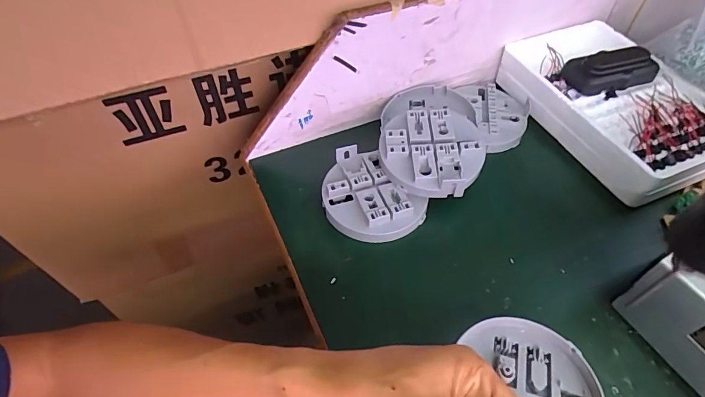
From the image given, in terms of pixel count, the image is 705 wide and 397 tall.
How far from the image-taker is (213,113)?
17.98 inches

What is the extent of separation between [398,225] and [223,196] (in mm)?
295

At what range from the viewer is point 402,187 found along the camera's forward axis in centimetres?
37.8

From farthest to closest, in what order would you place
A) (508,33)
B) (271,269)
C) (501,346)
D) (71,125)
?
1. (271,269)
2. (508,33)
3. (71,125)
4. (501,346)

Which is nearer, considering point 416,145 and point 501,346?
point 501,346

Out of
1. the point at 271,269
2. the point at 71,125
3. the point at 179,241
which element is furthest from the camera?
the point at 271,269

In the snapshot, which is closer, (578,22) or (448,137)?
(448,137)

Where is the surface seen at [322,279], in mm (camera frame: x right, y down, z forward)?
(-25, 69, 341)

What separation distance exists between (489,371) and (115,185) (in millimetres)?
465

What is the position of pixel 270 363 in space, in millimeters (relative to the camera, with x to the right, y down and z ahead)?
(-48, 98, 236)

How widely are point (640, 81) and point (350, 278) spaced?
0.398 m

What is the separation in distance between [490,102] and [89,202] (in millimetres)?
501

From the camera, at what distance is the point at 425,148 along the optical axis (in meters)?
0.377

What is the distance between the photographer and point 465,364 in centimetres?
21.2

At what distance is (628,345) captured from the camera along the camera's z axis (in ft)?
0.996

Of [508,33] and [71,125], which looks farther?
[508,33]

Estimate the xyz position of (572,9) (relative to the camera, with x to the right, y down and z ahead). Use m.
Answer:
(0.279, -0.239, 0.485)

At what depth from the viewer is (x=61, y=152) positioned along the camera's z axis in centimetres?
43.6

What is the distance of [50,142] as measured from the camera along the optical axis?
1.389 ft

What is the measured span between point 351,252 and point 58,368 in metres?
0.228

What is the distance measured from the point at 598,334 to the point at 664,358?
1.76 inches

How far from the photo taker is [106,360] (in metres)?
0.282

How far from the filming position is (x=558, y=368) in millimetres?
284
